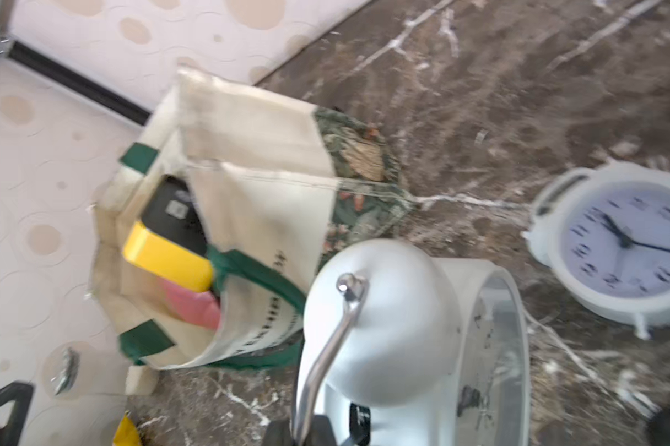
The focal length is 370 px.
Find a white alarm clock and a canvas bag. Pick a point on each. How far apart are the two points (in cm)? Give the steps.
White alarm clock: at (628, 233), depth ≈ 23.8 cm
Canvas bag: at (291, 173), depth ≈ 33.6 cm
Offset across the image ≈ 22.5 cm
Depth offset = 33.6 - 23.8 = 9.8 cm
Distance = √(offset across the image² + depth offset²) = √(22.5² + 9.8²) = 24.5 cm
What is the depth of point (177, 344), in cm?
33.4
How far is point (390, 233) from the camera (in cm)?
40.1
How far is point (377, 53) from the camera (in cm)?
50.2
